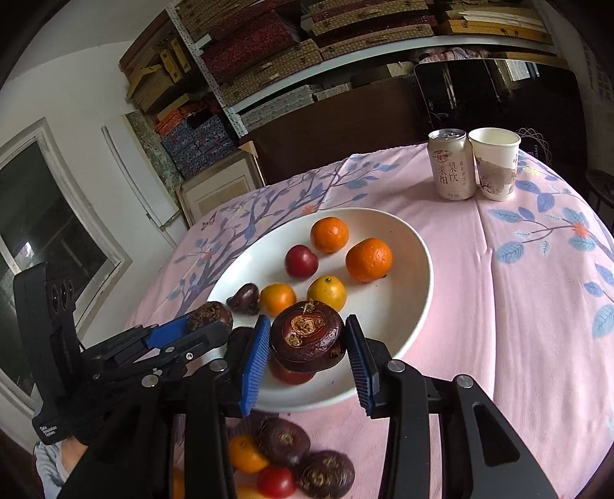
Judging by eye, the spot at pixel (315,376) is 182 mm from the camera.
Weighing the orange fruit near (246,453) against the paper cup near (495,167) for camera distance, the nearer is the orange fruit.
From where the picture was taken, the spot at pixel (137,225) is about 1138 mm away.
The drink can near (452,169) has a depth from the camera of 244 mm.
Measured from the camera, the spot at pixel (359,141) is 973 mm away.
